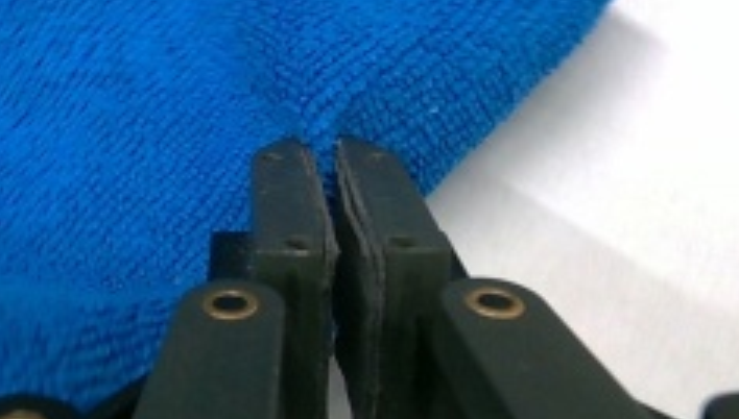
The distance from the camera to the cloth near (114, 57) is 115mm.
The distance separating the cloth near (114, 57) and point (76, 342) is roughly 54mm.
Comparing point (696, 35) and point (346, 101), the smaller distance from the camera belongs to point (346, 101).
